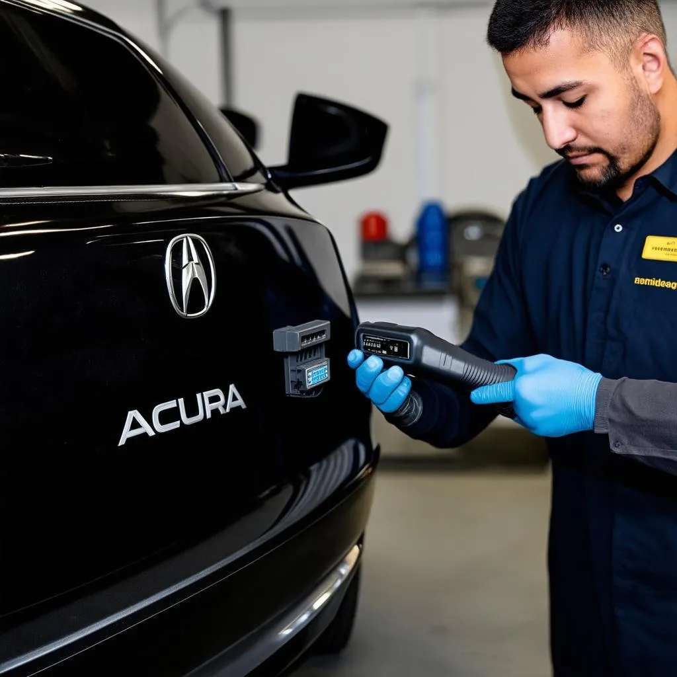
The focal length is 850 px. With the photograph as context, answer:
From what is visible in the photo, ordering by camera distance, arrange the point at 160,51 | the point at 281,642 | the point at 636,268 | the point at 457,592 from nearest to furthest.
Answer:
the point at 281,642 → the point at 636,268 → the point at 457,592 → the point at 160,51

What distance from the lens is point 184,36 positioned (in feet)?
15.9

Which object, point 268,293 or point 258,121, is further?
point 258,121

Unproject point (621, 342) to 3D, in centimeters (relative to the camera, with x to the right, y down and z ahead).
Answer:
(47, 1, 141)

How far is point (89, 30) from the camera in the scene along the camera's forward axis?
52.9 inches

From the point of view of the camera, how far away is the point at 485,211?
4930 mm

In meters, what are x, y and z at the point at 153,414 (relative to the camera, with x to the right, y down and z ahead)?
(-0.23, 0.09, 1.05)

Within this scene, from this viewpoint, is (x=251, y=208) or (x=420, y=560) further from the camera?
(x=420, y=560)

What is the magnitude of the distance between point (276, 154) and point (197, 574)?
13.8 ft

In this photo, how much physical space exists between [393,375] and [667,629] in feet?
2.02

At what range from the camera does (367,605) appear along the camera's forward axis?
2539 millimetres

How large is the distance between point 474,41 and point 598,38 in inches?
146

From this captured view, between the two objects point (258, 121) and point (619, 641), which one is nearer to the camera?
point (619, 641)

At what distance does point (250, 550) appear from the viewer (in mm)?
1136

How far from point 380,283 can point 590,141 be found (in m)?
2.91

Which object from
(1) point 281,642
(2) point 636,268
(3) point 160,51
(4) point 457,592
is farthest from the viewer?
(3) point 160,51

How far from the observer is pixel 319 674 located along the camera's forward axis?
2143mm

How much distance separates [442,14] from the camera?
4.82 meters

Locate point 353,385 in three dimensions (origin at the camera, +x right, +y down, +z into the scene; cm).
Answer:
(3, 8, 148)

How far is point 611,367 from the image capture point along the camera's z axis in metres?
1.42

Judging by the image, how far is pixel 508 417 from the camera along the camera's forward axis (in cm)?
138

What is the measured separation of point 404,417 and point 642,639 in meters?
0.54

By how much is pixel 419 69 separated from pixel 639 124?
12.0 ft
